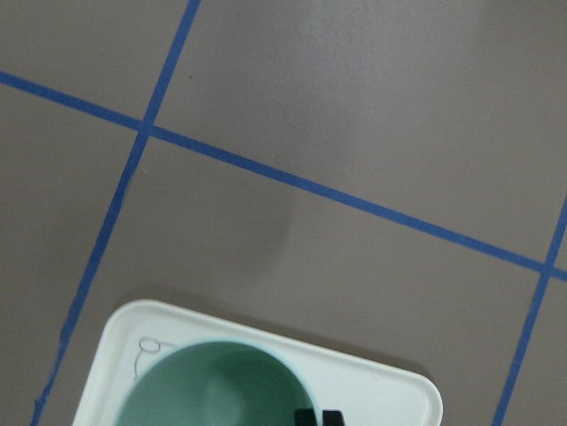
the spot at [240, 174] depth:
37.2 cm
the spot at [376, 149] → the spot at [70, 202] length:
27.9 cm
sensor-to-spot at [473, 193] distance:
39.3 cm
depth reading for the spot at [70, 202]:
35.7 cm
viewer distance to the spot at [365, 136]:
38.4 cm
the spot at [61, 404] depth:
35.4 cm
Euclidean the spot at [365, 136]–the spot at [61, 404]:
36.1 cm
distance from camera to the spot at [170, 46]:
36.8 cm
